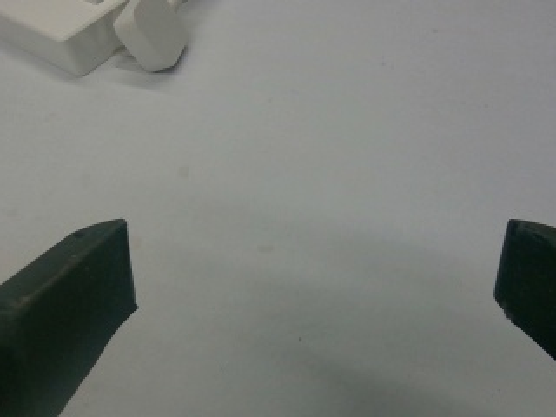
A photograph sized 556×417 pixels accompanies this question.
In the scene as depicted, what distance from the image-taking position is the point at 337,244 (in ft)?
0.54

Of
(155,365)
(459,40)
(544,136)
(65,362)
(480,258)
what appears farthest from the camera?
(459,40)

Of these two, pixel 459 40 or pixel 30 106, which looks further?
pixel 459 40

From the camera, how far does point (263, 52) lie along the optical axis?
0.770 ft

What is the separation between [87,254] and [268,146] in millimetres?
131

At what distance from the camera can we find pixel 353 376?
5.31 inches

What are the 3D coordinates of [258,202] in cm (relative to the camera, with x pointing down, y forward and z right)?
(-0.3, 17.5, -0.9)

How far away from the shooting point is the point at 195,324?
0.14 meters

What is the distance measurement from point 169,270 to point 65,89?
139 mm

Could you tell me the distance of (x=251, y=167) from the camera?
18.6cm

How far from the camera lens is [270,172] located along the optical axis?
0.605 feet

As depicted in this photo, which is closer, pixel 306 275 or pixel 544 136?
pixel 306 275

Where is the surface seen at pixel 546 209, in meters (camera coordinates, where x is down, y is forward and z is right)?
(0.000, 0.171, 0.122)

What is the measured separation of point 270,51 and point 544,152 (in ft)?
0.53

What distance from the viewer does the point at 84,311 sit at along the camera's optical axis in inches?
2.85

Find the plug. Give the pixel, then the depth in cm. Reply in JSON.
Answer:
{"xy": [152, 32], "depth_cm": 20.6}

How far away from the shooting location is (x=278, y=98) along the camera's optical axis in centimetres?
21.2
